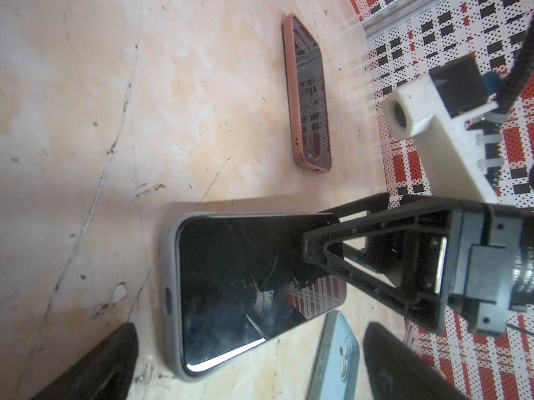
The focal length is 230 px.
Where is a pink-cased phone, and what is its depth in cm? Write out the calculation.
Location: (308, 97)
Edges: (299, 19), (313, 171)
Apparent size = √((313 − 299)² + (171 − 19)²) = 153 px
Physical size ≈ 15.0 cm
Distance = focal length × physical size / apparent size = 230 × 15.0 / 153 = 22.5 cm
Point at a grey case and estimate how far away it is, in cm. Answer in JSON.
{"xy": [170, 286], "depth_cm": 10.8}
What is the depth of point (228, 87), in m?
0.164
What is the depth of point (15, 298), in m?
0.074
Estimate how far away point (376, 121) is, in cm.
55.9
